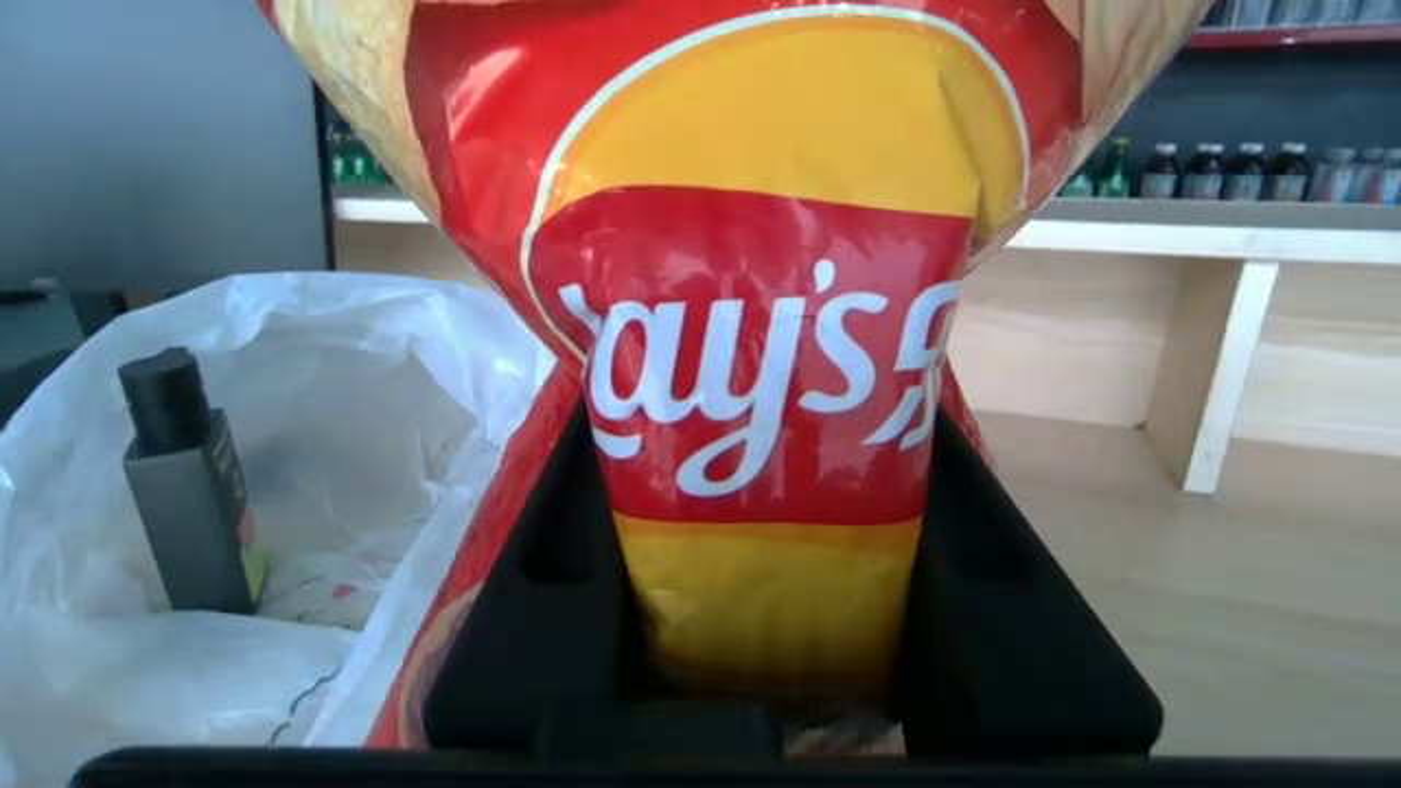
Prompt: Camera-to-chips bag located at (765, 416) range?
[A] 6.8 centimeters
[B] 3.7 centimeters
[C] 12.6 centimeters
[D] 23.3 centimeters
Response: [A] 6.8 centimeters

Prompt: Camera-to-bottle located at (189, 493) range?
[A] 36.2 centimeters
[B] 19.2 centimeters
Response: [A] 36.2 centimeters

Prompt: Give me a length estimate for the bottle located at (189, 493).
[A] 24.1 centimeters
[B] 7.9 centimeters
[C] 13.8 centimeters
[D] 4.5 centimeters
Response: [C] 13.8 centimeters

